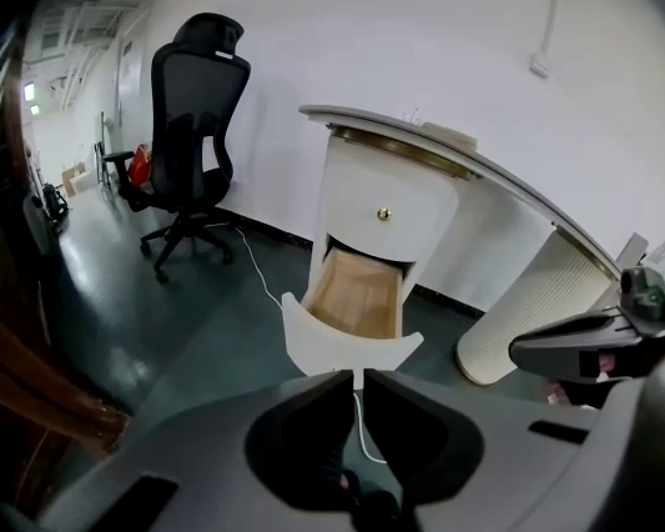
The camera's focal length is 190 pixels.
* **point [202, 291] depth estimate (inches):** 34.1
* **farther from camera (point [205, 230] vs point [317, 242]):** point [205, 230]
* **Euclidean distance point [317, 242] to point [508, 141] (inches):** 33.7
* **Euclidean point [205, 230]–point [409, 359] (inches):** 51.9
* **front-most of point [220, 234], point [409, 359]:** point [409, 359]
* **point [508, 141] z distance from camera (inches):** 19.4
